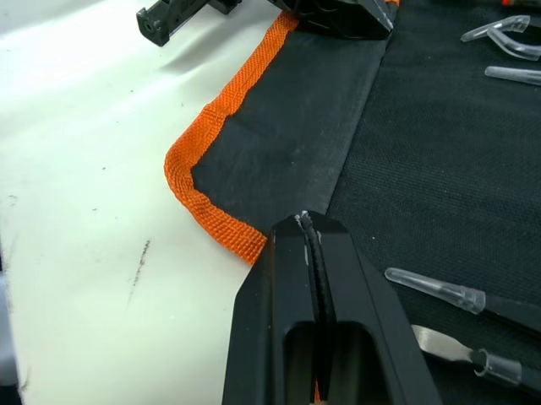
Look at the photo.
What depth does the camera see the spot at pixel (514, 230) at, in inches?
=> 4
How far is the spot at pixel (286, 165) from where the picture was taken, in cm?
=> 13
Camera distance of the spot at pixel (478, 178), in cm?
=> 12
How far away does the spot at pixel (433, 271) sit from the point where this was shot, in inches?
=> 4
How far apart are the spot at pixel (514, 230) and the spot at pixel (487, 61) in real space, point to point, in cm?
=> 9
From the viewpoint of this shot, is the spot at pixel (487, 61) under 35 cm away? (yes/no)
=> Yes.
